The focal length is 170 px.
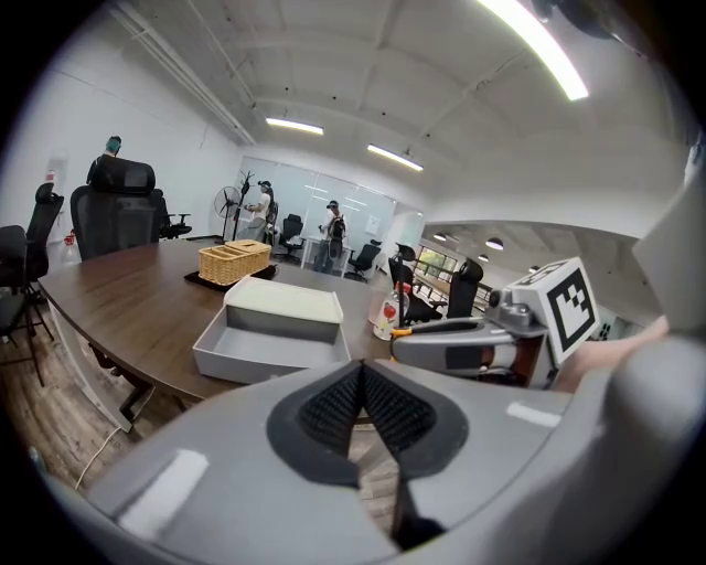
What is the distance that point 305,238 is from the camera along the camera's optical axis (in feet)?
12.71

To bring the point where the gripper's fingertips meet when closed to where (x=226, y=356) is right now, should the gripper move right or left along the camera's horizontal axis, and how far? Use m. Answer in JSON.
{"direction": "left", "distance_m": 0.180}

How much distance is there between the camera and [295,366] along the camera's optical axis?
21.1 centimetres

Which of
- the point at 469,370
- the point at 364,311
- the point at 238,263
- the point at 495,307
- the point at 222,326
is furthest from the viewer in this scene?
the point at 364,311

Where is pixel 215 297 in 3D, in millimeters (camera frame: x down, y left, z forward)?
(44, 381, 374)

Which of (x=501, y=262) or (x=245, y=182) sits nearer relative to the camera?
(x=245, y=182)

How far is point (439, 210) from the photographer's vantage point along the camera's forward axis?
13.181 ft

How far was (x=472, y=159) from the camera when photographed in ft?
9.41

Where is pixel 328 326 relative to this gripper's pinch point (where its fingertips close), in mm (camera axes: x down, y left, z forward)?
(42, 65, 230)

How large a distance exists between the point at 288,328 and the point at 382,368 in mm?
273

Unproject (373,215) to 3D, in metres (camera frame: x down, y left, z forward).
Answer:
(-1.725, -0.477, 4.185)

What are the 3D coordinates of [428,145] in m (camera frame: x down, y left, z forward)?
(-3.130, -1.681, 2.998)

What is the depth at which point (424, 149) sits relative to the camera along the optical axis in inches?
124.84

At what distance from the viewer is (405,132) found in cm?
286.9

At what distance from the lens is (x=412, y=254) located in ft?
5.11

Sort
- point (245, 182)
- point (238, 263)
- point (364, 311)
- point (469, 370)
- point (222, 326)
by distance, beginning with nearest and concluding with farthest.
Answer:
point (469, 370) < point (222, 326) < point (238, 263) < point (364, 311) < point (245, 182)

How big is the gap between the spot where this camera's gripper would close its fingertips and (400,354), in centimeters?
4.4

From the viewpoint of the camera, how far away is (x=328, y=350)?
1.085 ft

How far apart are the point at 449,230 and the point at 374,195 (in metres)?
2.29

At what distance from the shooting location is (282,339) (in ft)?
1.04

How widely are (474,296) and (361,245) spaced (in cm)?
336.4

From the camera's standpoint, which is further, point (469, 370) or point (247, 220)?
point (247, 220)

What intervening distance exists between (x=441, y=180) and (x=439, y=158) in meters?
0.79

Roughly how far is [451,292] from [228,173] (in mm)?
5224

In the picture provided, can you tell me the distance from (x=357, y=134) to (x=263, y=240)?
3368mm

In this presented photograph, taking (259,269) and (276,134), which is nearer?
(259,269)

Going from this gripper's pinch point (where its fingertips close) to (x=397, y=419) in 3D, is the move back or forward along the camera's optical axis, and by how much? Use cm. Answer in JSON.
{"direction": "back", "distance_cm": 4.3}
